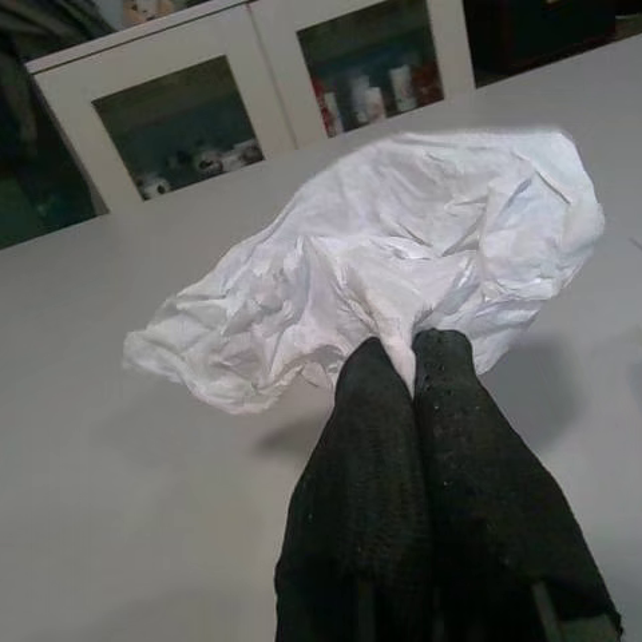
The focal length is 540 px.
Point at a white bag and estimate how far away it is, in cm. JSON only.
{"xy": [455, 230], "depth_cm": 12.3}
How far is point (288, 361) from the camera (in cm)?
12.9
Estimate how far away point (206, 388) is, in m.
0.145
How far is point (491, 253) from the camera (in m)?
0.114
